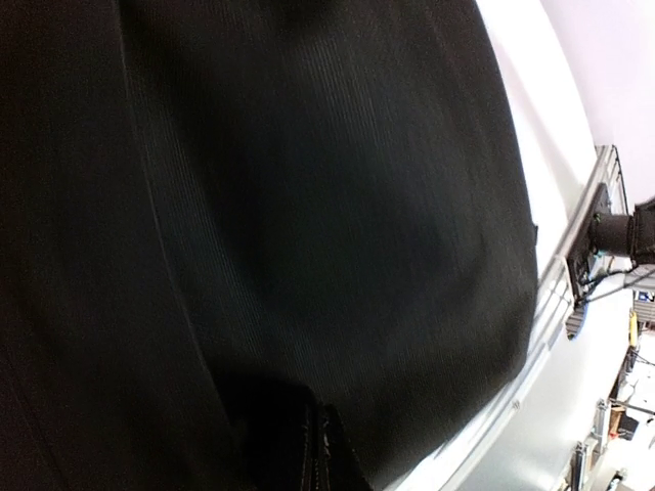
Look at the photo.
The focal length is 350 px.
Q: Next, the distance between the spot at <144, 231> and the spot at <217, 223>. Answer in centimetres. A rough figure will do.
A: About 2 centimetres.
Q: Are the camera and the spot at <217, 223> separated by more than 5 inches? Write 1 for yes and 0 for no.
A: 0
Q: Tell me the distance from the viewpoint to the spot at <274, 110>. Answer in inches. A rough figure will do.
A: About 4 inches.
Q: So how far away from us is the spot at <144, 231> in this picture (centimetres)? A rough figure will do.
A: About 8 centimetres.
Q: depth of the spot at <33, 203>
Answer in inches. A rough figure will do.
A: About 3 inches.
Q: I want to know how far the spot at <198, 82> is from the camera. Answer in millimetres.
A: About 89 millimetres.
